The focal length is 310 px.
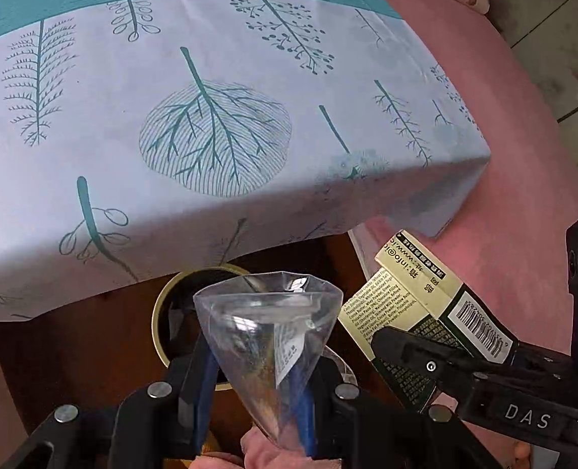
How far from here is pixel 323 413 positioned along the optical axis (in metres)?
0.07

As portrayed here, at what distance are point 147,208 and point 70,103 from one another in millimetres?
96

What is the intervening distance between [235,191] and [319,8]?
10.11 inches

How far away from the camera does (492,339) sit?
0.402ft

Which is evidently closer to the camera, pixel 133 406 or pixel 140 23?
pixel 133 406

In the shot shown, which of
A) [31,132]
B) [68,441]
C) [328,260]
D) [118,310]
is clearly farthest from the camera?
[328,260]

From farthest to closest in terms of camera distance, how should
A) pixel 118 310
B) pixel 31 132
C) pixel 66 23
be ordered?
pixel 118 310, pixel 66 23, pixel 31 132

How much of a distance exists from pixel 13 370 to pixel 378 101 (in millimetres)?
940

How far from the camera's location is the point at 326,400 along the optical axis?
7.6 cm

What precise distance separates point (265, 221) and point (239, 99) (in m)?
0.09

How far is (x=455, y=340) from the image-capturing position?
128 millimetres

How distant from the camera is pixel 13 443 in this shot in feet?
1.15

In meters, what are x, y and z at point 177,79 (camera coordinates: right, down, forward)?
(-0.072, -0.107, 0.183)

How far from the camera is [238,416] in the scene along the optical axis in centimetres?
72.7

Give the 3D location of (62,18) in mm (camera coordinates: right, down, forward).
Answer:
(-184, -195, 163)

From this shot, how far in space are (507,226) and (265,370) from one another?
571mm

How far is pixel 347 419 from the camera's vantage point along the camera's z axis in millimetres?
70

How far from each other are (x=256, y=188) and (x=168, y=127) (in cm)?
6.6

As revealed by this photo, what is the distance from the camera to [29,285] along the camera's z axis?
139mm

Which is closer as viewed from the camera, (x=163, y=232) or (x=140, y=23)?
(x=163, y=232)

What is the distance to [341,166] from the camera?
20.8 cm

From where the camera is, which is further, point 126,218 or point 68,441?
point 126,218

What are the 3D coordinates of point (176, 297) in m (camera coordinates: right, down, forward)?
(-0.224, 0.126, 0.583)
